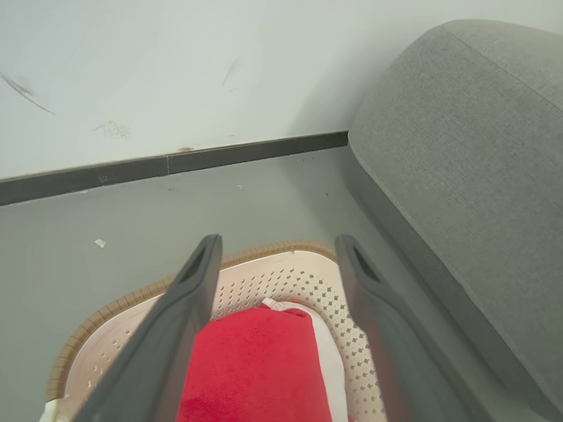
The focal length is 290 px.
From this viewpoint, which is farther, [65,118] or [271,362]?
[65,118]

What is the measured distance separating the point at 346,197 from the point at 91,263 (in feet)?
1.50

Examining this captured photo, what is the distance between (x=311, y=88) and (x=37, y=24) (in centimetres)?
38.6

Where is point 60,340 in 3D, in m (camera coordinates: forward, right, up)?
(0.335, -0.265, -0.156)

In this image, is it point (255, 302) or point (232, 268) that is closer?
point (232, 268)

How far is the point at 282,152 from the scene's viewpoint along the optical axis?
61.8cm

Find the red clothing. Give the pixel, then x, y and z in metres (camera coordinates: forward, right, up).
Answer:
[255,363], at (0.311, -0.028, -0.165)

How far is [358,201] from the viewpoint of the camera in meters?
0.59

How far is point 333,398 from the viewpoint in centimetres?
30.8

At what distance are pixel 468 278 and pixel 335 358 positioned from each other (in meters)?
0.21

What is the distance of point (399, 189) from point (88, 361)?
424mm

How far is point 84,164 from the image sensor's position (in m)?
0.43

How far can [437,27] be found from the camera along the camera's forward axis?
1.202 feet

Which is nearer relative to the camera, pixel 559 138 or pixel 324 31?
pixel 559 138

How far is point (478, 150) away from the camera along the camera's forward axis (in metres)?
0.32

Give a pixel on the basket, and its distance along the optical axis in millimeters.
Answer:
(273,275), 337 millimeters

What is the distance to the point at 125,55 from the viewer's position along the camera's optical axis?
13.07 inches

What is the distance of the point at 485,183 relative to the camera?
0.32 m

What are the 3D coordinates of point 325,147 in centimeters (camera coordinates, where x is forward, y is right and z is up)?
(67.4, 10.4, 15.0)
